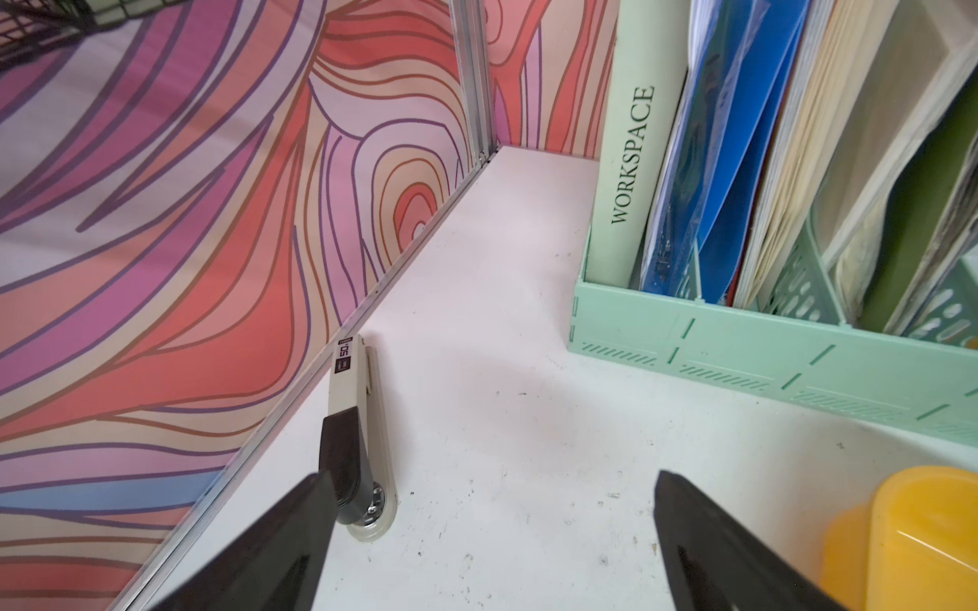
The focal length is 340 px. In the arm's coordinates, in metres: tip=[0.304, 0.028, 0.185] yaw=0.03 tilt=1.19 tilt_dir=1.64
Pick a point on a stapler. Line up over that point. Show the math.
Stapler: pixel (352, 422)
Spot straight below the gripper: (513, 567)
Gap right in the picture: about -0.110 m
Gap up in the picture: about 0.074 m
Picture right, in the arm's axes = (cos(yaw), sin(yaw)) = (cos(0.03), sin(0.03)) = (1.000, 0.030)
Picture up, in the arm's axes = (-sin(yaw), cos(yaw)) = (-0.030, 1.000)
Move = gap right * picture right + gap up * picture up = -0.110 * (1.000, 0.030) + 0.074 * (-0.030, 1.000) = (-0.112, 0.071) m
New position = tip + move = (0.304, 0.028) + (-0.112, 0.071) = (0.192, 0.099) m
Length of the move = sqrt((-0.112)^2 + 0.071^2) = 0.133 m
Lined up to begin with (within 0.02 m)? 0.133 >= 0.02, so no
